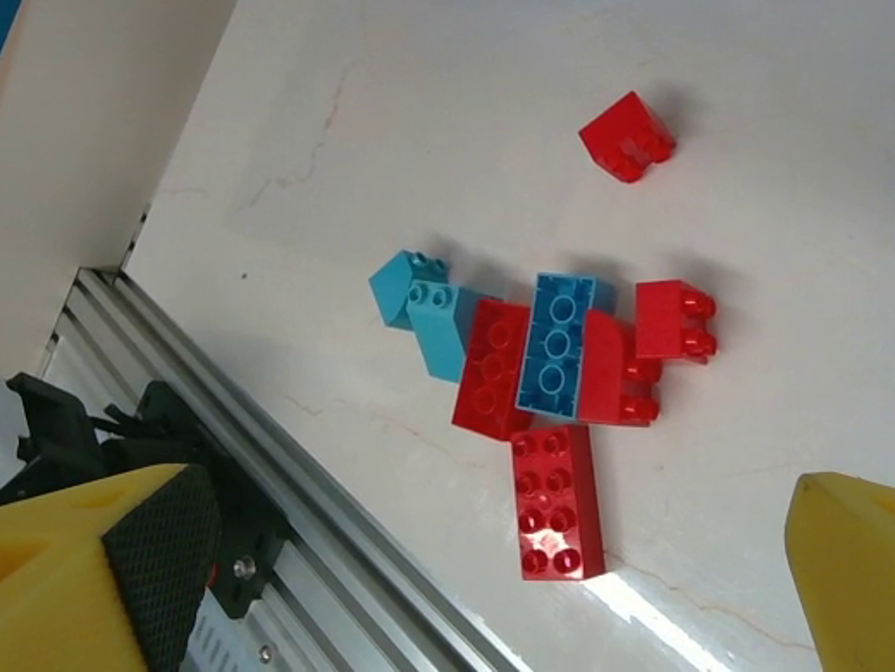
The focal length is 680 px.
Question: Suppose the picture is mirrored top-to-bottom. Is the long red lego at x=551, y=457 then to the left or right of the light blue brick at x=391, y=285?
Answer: right

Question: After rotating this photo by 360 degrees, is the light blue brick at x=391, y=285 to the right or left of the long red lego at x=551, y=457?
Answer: left

